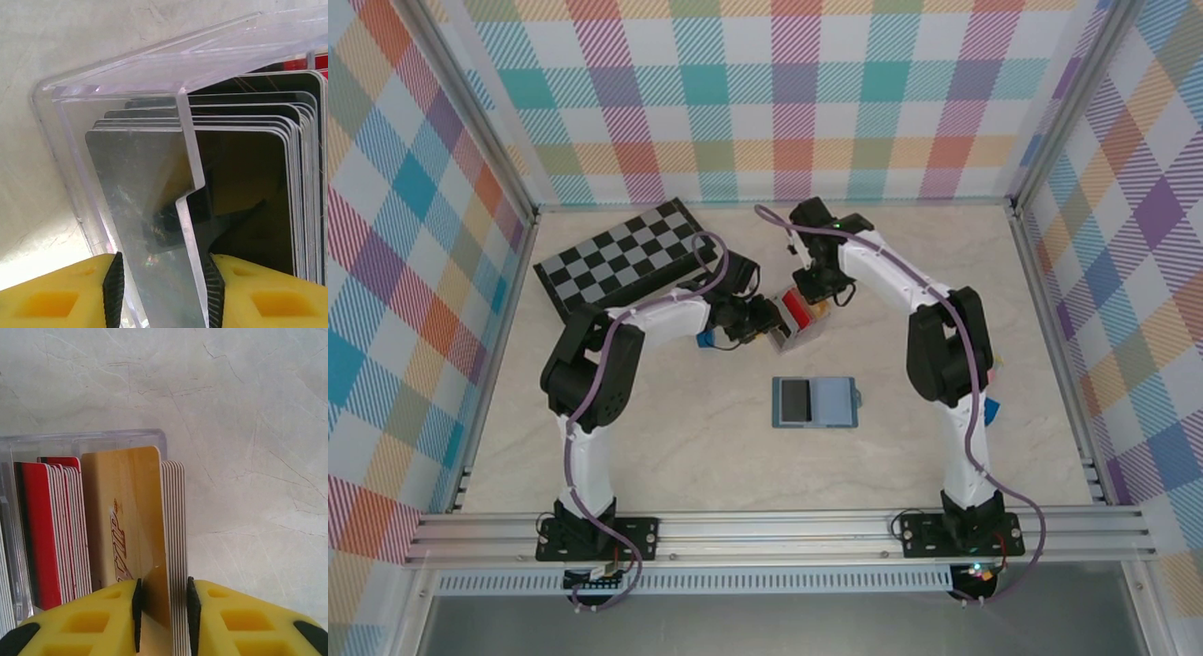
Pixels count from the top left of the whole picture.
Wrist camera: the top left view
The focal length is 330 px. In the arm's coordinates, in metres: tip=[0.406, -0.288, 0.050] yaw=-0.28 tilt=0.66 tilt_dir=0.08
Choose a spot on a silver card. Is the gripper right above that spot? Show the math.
Silver card: pixel (141, 187)
Where the gripper would land: (163, 271)
Error right in the image ≈ -0.007 m
Error up in the image ≈ 0.026 m
Image right, in the arm's axes = (cos(yaw), sin(yaw)) = (cos(-0.28), sin(-0.28)) = (0.961, -0.276)
Image up, in the arm's axes = (-sin(yaw), cos(yaw)) = (0.276, 0.961)
Move = error right × image right + error up × image up = -0.007 × (0.961, -0.276) + 0.026 × (0.276, 0.961) = (0.000, 0.027) m
New position = tip + move = (0.406, -0.288) + (0.000, 0.027) = (0.406, -0.261) m
Distance to move = √(0.000² + 0.027²) = 0.027 m
Lined up (within 0.02 m)? 0.027 ≥ 0.02, so no
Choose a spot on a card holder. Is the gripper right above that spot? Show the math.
Card holder: pixel (149, 64)
Where the gripper would land: (163, 271)
Error right in the image ≈ 0.011 m (measured in the arm's xy plane; from this camera angle, the point appears left of the landing spot)
Error up in the image ≈ 0.057 m
Image right, in the arm's axes = (cos(yaw), sin(yaw)) = (cos(-0.28), sin(-0.28)) = (0.961, -0.276)
Image up, in the arm's axes = (-sin(yaw), cos(yaw)) = (0.276, 0.961)
Move = error right × image right + error up × image up = 0.011 × (0.961, -0.276) + 0.057 × (0.276, 0.961) = (0.026, 0.052) m
New position = tip + move = (0.406, -0.288) + (0.026, 0.052) = (0.432, -0.236) m
Distance to move = √(0.026² + 0.052²) = 0.058 m
Lined up (within 0.02 m)? 0.058 ≥ 0.02, so no
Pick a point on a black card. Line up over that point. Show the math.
Black card: pixel (248, 196)
Where the gripper would land: (163, 271)
Error right in the image ≈ 0.009 m
Error up in the image ≈ 0.027 m
Image right, in the arm's axes = (cos(yaw), sin(yaw)) = (cos(-0.28), sin(-0.28)) = (0.961, -0.276)
Image up, in the arm's axes = (-sin(yaw), cos(yaw)) = (0.276, 0.961)
Move = error right × image right + error up × image up = 0.009 × (0.961, -0.276) + 0.027 × (0.276, 0.961) = (0.016, 0.023) m
New position = tip + move = (0.406, -0.288) + (0.016, 0.023) = (0.422, -0.265) m
Distance to move = √(0.016² + 0.023²) = 0.028 m
Lined up to begin with (within 0.02 m)? 0.028 ≥ 0.02, so no
